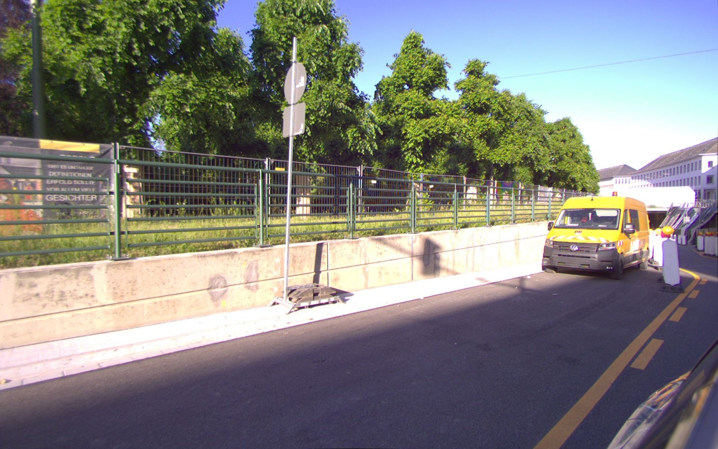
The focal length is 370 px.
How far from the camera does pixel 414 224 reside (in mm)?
10501

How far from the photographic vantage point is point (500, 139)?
1042 inches

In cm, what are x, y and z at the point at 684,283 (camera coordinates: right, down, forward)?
(788, 146, 887)

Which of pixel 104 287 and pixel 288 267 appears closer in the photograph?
pixel 104 287

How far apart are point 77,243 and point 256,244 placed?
2.47 m

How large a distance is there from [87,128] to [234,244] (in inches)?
589

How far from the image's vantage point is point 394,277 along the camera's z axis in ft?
26.5

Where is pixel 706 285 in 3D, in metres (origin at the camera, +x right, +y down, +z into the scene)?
(9.01, 1.60, 9.49)

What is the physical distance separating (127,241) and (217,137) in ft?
46.3

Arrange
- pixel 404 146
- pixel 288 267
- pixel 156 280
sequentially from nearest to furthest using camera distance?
1. pixel 156 280
2. pixel 288 267
3. pixel 404 146

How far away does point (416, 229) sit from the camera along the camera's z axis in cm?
988

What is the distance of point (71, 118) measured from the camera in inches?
614

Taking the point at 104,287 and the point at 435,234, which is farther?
the point at 435,234

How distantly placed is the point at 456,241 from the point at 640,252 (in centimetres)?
723

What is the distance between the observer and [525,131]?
82.1ft

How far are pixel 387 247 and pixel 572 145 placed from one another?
127ft

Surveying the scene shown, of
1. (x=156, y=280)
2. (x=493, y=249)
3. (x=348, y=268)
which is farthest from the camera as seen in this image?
(x=493, y=249)

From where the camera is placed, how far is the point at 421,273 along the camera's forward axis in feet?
28.7

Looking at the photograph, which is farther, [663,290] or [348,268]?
[663,290]

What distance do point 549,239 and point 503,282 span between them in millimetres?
3552

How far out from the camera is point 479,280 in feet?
30.9

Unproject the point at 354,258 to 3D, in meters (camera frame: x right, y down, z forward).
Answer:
(0.01, 0.72, 7.20)

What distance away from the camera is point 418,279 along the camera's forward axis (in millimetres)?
8465
